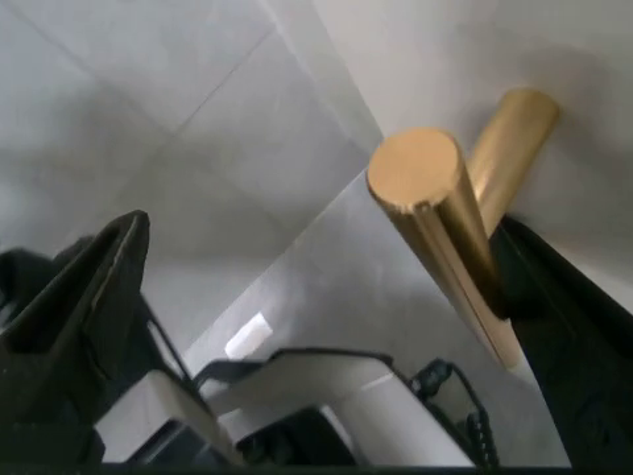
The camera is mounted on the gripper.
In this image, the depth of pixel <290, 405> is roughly 57.8 cm.
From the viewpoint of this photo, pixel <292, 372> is 60.8 cm away.
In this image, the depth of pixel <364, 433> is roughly 53.6 cm.
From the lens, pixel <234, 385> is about 63.7 cm away.
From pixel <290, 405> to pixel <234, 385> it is 10.7 cm.
